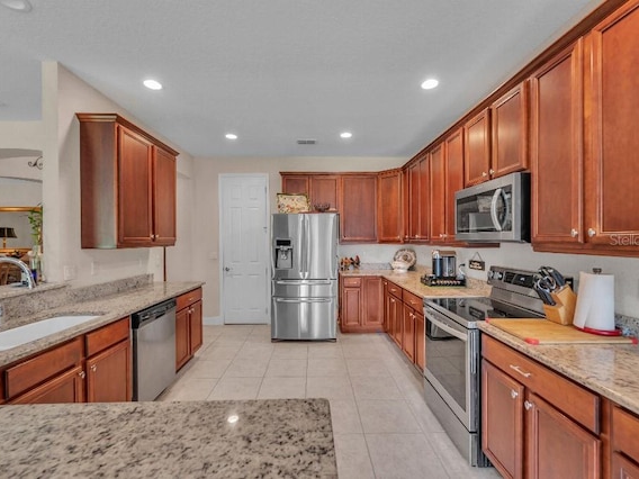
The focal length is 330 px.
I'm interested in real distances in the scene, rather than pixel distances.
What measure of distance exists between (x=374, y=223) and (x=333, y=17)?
3346 millimetres

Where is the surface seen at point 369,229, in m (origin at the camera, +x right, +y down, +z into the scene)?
(0.76, -0.15, 5.02)

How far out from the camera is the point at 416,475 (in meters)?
1.97

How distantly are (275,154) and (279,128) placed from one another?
119 cm

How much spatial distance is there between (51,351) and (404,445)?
2.21m

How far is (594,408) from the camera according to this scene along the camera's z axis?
119 centimetres

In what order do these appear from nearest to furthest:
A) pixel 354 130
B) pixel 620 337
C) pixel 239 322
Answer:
pixel 620 337, pixel 354 130, pixel 239 322

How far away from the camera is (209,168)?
5.22 meters

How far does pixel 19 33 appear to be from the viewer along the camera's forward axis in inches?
82.7

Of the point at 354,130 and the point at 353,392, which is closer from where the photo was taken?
the point at 353,392

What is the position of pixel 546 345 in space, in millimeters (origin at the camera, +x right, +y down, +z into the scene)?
(1073, 504, 1561)

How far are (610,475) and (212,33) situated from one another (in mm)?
2892

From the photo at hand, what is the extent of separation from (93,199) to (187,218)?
95.6 inches

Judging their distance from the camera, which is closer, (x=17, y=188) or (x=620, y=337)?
(x=620, y=337)

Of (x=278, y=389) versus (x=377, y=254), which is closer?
(x=278, y=389)

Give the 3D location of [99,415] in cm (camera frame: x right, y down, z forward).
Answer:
(-58, 47, 86)

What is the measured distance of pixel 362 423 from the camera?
8.22 feet

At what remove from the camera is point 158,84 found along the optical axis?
9.06 ft

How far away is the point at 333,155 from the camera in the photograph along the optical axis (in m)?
5.15

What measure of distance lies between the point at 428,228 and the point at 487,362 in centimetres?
205

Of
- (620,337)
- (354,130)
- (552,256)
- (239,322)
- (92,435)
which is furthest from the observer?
(239,322)

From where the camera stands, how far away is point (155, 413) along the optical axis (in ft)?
2.86

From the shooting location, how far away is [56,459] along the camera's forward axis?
676 millimetres
